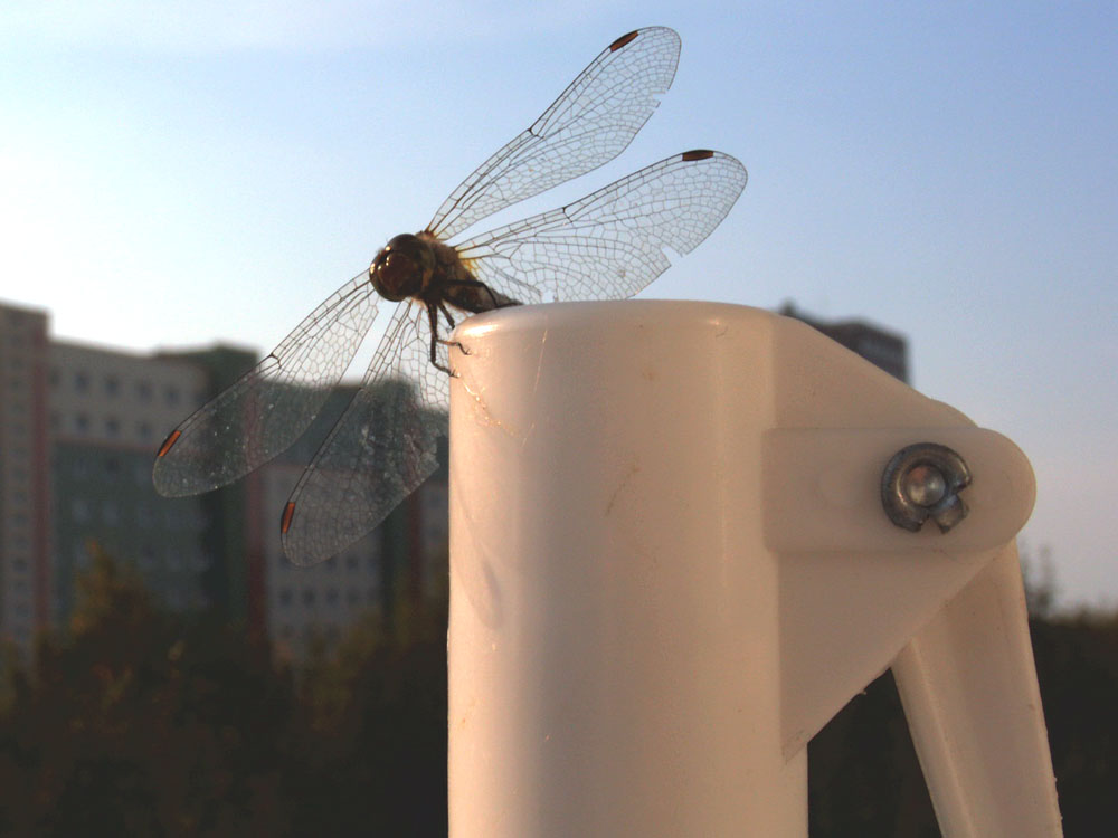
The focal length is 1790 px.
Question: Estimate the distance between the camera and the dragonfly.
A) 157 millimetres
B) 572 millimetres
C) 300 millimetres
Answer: A)

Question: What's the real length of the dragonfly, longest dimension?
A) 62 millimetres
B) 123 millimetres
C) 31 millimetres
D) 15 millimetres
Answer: A)

